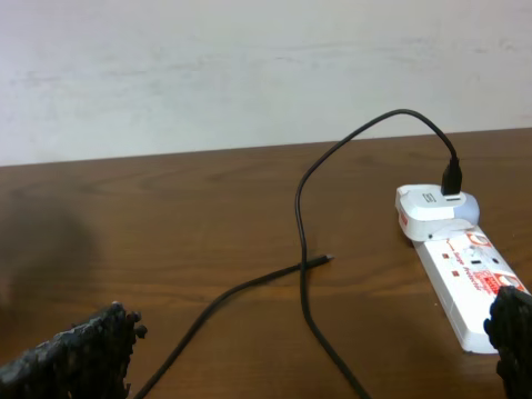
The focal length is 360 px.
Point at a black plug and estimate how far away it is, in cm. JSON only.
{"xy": [451, 183], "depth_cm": 33.6}
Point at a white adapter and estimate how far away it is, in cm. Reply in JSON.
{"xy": [465, 267], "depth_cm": 29.8}
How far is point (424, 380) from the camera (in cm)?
24.4
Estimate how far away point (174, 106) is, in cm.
57.8
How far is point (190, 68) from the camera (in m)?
0.549
